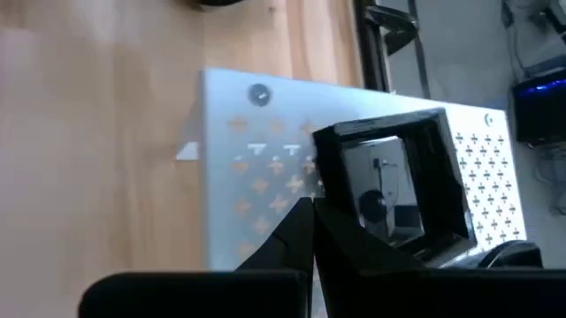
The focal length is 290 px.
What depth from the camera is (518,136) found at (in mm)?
2236

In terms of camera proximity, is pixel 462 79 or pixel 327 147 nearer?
pixel 327 147

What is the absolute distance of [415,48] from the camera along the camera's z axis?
1.83 m

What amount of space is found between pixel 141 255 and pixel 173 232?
0.03 m

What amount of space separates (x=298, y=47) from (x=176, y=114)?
0.15 meters

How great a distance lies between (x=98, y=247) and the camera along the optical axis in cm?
20.0

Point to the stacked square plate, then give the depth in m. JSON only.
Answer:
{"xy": [400, 180], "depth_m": 0.131}

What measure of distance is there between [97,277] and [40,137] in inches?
4.11

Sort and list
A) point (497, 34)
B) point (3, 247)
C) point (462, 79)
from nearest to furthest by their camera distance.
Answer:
point (3, 247) → point (462, 79) → point (497, 34)

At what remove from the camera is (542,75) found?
2.20 metres

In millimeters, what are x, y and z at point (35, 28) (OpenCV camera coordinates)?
(-181, -94, 205)

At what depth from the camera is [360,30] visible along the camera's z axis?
0.34 meters

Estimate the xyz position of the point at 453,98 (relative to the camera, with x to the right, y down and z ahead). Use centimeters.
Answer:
(111.7, -41.9, 194.6)

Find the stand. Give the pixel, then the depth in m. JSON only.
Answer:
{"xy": [240, 177], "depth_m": 0.108}

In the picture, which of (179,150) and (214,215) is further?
(179,150)

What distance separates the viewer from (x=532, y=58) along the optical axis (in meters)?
2.53

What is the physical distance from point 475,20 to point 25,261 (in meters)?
2.83

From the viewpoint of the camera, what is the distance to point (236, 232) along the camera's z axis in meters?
0.11

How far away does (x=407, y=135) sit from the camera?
0.449 ft
